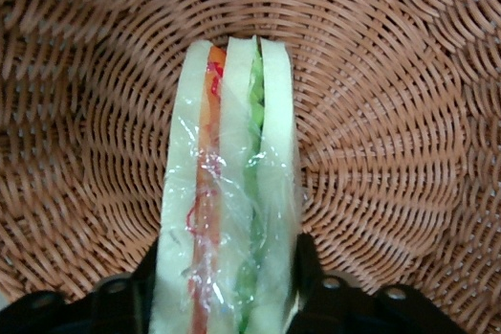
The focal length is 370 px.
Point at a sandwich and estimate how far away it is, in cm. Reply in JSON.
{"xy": [227, 225], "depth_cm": 13.4}
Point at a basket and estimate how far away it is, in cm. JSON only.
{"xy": [432, 89], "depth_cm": 18.6}
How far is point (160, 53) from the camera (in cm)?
19.0
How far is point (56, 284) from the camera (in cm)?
20.3
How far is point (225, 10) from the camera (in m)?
0.183
